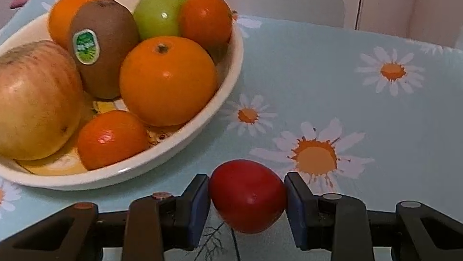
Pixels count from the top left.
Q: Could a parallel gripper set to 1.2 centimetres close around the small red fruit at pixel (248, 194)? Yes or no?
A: No
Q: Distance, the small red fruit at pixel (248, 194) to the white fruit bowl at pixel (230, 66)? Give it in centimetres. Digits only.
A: 9.7
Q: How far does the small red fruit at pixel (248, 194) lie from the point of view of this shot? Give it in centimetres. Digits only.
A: 13.1
